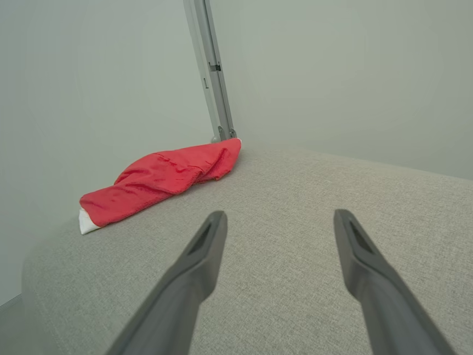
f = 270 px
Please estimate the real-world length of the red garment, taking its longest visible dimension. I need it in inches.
The maximum extent of the red garment is roughly 11.6 inches.
